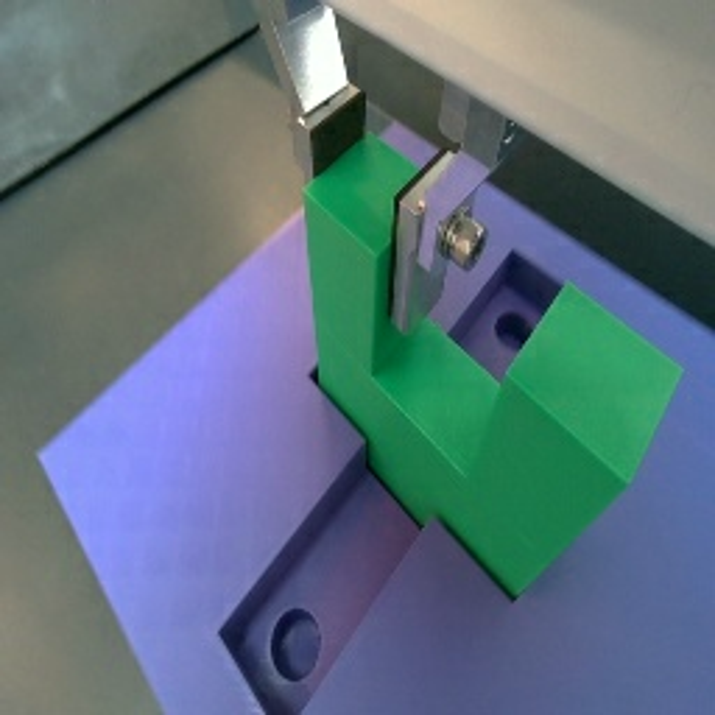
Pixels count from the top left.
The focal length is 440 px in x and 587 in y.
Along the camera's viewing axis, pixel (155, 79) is 38.7 centimeters out.
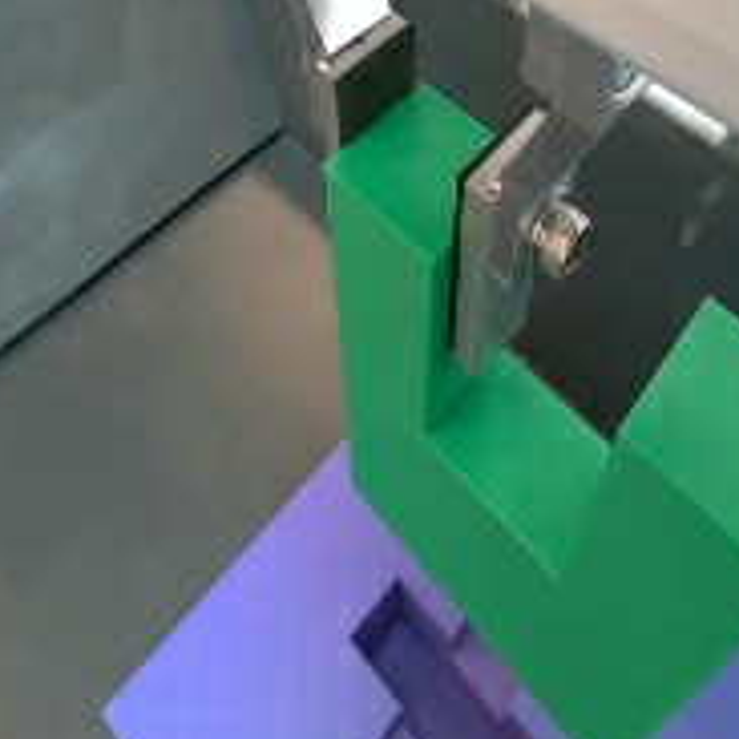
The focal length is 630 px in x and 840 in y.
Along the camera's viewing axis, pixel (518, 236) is 11.3 centimeters out.
